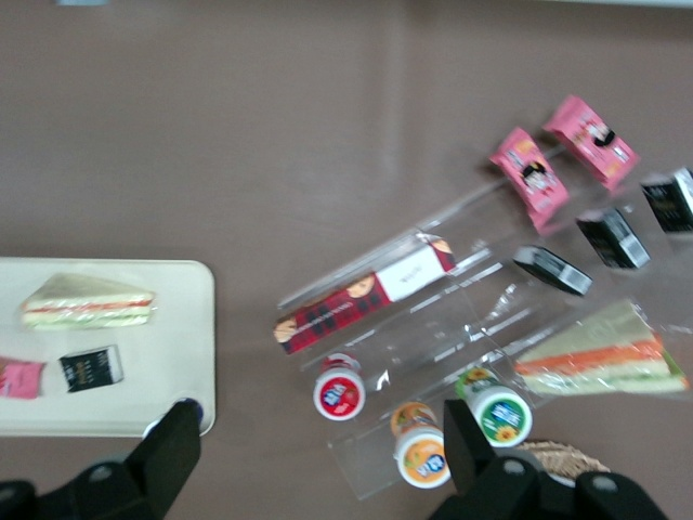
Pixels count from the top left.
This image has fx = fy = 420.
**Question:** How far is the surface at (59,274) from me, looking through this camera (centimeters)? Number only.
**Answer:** 61.5

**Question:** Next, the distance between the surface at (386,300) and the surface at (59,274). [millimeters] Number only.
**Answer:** 489

